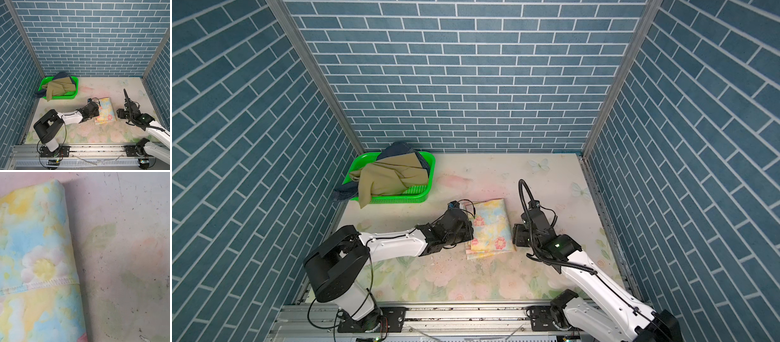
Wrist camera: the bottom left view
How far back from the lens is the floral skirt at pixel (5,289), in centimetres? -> 21 centimetres
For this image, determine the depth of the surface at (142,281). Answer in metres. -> 0.22 metres
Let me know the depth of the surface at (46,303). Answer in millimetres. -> 193 millimetres
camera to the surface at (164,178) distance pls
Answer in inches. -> 10 inches
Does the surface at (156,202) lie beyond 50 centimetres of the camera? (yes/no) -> no
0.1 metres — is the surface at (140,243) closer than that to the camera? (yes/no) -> no
